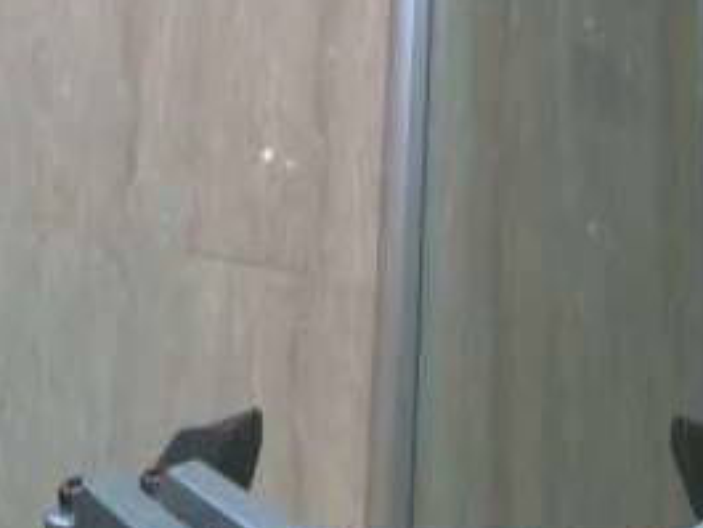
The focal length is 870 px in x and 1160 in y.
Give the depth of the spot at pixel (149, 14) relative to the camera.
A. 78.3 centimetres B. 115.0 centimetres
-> A.
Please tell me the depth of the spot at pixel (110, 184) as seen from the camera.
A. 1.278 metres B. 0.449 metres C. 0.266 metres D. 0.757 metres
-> D.
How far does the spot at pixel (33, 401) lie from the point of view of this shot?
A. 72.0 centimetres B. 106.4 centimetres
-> A.
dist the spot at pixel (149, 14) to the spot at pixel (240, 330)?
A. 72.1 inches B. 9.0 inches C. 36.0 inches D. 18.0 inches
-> B.
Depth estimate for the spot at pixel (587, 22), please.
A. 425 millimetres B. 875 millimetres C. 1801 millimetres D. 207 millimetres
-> B.
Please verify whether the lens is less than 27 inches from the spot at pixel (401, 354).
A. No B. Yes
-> A.
